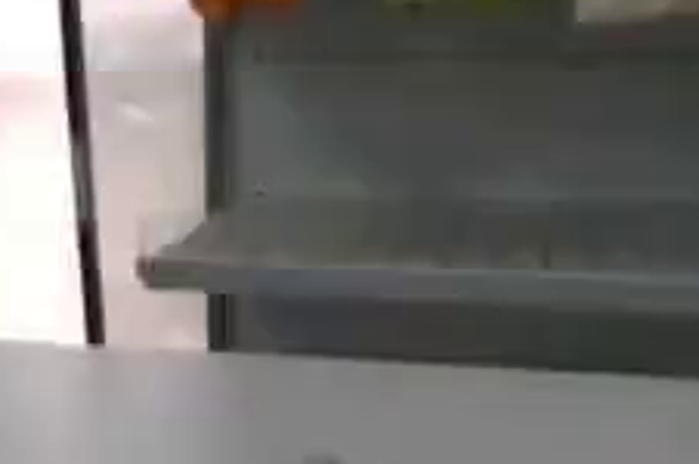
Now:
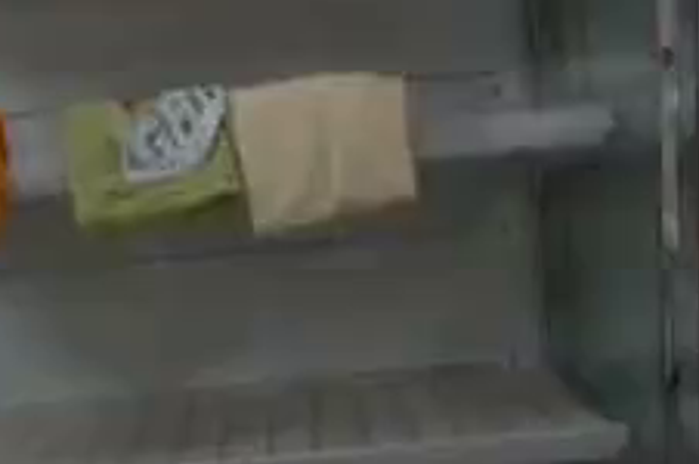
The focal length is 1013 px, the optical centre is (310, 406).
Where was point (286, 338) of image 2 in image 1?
[570, 157]
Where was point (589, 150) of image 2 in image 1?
out of view
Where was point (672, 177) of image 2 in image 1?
out of view
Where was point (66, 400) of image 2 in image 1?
[331, 195]
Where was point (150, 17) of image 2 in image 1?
out of view
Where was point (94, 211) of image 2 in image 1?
out of view
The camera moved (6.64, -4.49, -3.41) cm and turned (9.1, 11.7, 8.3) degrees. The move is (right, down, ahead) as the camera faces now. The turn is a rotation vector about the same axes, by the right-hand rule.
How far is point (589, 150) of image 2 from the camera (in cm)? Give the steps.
Match in image 1: out of view, so can't triangulate
Depth ≈ 118.4 cm
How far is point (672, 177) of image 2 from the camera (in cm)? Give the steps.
Match in image 1: out of view, so can't triangulate
Depth ≈ 102.8 cm
